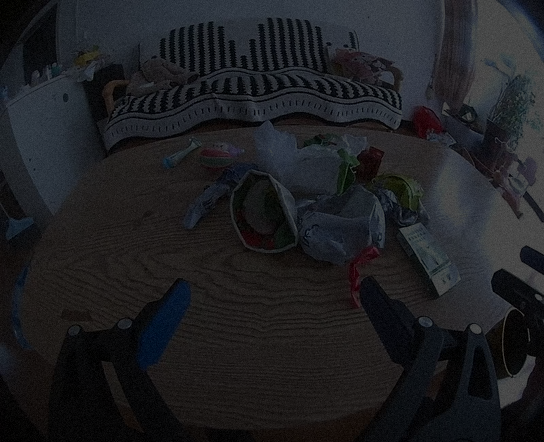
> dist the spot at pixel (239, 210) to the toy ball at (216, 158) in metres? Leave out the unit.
0.120
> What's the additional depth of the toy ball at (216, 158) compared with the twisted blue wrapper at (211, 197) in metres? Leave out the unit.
0.046
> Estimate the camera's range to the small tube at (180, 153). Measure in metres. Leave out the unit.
0.360
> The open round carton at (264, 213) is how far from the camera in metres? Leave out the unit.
0.224
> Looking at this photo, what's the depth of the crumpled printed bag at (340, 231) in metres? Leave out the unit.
0.203
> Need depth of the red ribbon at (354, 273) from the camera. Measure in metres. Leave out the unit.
0.202
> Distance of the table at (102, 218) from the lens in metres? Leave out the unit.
0.267
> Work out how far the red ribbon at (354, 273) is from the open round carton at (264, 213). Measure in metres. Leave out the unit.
0.116
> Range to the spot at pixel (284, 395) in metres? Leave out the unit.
0.127
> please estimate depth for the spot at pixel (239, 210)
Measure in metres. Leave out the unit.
0.238
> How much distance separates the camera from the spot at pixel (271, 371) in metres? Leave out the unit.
0.143
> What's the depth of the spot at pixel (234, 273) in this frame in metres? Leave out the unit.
0.212
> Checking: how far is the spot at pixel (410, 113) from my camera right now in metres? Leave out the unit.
1.700
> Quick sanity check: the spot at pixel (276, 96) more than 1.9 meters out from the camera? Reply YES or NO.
NO
